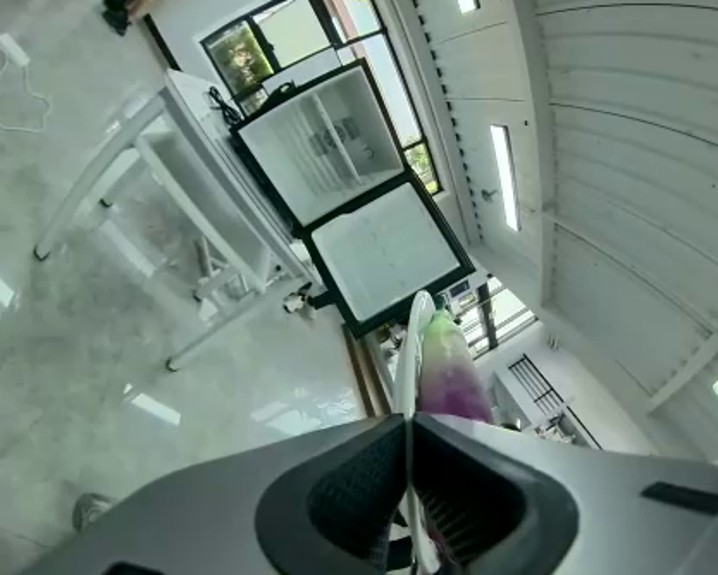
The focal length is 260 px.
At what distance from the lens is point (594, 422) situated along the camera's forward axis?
7.852ft

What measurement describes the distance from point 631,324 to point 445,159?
135.42 inches

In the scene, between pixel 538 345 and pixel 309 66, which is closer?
pixel 309 66

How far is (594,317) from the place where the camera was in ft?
7.681

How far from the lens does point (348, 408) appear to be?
2.486 metres

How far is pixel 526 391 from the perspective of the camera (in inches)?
131.21

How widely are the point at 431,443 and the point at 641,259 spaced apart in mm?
2667

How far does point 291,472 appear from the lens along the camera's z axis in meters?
0.066

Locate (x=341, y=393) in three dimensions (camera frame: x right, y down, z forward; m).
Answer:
(-0.194, 1.070, 2.557)

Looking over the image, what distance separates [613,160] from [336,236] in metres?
2.145

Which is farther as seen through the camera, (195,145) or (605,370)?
(605,370)

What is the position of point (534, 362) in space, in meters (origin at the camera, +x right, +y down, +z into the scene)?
(2.744, 1.214, 3.459)

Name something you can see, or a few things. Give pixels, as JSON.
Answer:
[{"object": "eggplant", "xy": [446, 377]}]

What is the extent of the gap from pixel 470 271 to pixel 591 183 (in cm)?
197.9

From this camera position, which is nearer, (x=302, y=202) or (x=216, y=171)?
(x=216, y=171)

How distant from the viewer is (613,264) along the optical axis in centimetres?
174.8

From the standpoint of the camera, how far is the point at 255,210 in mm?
754

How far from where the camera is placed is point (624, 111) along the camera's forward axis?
98.1 centimetres
